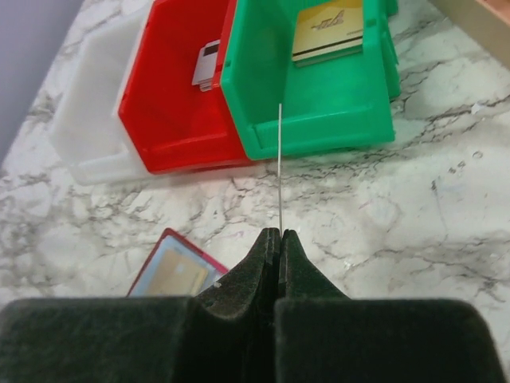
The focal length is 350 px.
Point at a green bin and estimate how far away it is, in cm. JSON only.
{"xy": [335, 92], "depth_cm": 30.5}
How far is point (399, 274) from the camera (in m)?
0.232
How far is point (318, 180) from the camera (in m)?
0.287
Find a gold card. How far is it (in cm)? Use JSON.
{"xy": [328, 29], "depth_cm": 32.0}
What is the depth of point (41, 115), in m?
0.591
